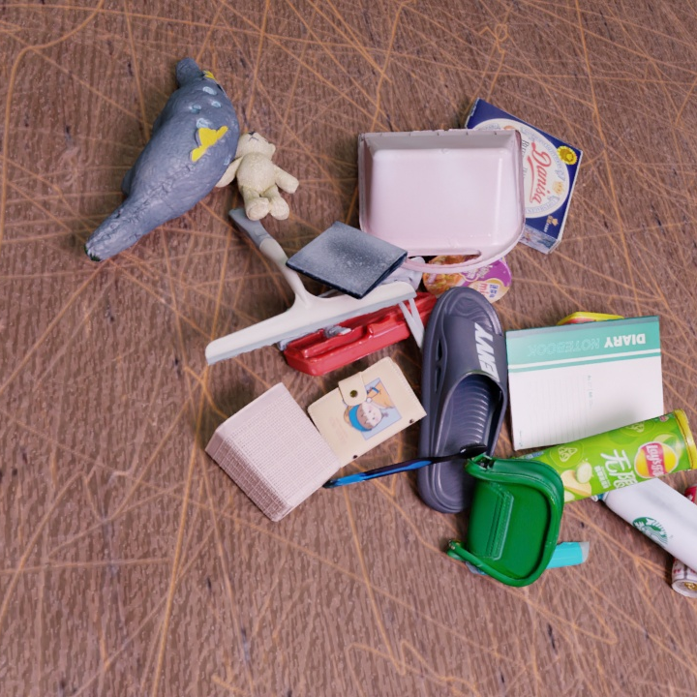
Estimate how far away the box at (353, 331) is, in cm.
105.3
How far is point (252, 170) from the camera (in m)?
1.050
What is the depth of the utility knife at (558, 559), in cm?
103.7
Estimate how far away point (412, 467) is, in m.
0.975
